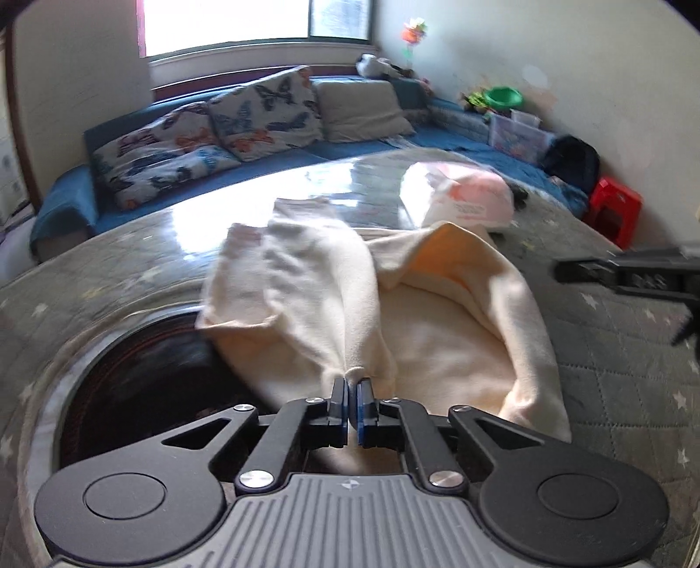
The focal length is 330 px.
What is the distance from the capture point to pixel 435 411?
0.193m

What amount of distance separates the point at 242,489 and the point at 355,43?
3.366 metres

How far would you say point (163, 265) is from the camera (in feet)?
0.975

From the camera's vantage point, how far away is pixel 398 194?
429 mm

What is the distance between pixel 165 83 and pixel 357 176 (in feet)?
7.165

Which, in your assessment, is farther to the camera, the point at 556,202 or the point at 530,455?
the point at 556,202

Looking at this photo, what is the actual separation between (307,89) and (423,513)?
201.1 centimetres

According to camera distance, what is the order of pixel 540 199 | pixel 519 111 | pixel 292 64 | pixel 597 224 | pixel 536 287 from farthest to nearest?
pixel 292 64, pixel 519 111, pixel 597 224, pixel 540 199, pixel 536 287

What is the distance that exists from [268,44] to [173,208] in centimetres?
244.3

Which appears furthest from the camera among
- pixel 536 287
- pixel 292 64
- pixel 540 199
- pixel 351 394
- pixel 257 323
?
pixel 292 64

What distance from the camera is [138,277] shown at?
282mm

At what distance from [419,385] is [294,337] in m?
0.090

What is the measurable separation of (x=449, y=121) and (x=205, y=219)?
2.265 meters

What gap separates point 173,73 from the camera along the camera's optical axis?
157.3 cm

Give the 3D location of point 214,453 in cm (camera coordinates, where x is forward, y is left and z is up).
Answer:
(6.6, 3.2, -3.4)

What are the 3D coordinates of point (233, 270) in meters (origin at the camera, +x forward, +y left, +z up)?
(0.280, 0.107, 0.033)

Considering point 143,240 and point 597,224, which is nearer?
point 143,240

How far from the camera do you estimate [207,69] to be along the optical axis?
1709 mm

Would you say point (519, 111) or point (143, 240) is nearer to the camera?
point (143, 240)

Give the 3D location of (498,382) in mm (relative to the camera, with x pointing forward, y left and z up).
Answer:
(204, -102, -52)

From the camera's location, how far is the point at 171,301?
0.855 ft

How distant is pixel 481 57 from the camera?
1727mm

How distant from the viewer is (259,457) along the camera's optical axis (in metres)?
0.068
